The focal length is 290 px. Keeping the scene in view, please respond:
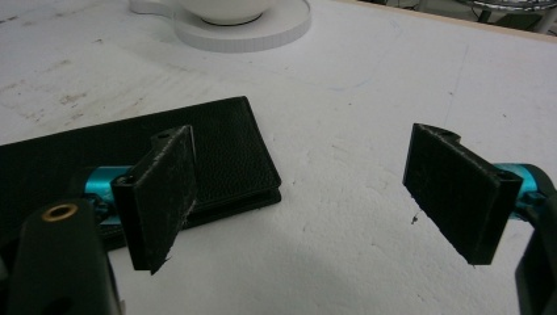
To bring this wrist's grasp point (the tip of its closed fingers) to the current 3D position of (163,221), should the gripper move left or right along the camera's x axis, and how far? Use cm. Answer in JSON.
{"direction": "left", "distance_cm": 4.1}

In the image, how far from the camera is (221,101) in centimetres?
21.3

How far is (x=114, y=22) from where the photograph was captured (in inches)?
14.29

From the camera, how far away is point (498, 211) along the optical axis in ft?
0.235

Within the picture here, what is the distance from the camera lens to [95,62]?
0.294 metres

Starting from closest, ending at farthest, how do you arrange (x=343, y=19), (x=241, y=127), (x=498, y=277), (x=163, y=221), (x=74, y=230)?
(x=74, y=230)
(x=163, y=221)
(x=498, y=277)
(x=241, y=127)
(x=343, y=19)

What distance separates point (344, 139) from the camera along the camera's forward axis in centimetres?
20.8

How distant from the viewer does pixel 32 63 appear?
0.295 metres

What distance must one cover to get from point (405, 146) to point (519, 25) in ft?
6.193

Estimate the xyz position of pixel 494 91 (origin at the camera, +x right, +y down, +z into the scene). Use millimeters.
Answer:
(187, -57, 245)

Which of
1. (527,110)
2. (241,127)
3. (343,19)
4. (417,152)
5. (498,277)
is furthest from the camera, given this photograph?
(343,19)

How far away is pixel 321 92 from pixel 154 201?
19.8 centimetres

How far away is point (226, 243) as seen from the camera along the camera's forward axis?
0.156 metres

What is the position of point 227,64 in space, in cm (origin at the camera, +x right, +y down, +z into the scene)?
(-5.0, -9.2, 28.4)

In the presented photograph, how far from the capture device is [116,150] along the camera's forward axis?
7.09 inches

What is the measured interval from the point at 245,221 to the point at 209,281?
37 millimetres

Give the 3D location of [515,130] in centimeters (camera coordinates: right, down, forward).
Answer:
(17.7, -2.0, 21.1)

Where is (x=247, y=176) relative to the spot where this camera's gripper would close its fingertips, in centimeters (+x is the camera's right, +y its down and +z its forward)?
(-2.6, 0.5, 5.1)

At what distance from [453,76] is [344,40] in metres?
0.117

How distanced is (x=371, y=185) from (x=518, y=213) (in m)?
0.106

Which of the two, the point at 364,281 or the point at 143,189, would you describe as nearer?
the point at 143,189

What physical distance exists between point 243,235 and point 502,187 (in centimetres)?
12.1

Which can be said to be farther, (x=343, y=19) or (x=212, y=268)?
(x=343, y=19)

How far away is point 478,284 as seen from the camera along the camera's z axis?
138mm

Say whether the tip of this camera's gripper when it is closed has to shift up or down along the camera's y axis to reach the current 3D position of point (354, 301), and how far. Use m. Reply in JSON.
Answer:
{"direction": "down", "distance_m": 0.062}

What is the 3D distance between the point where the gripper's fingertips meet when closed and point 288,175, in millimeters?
74

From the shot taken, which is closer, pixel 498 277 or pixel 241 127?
pixel 498 277
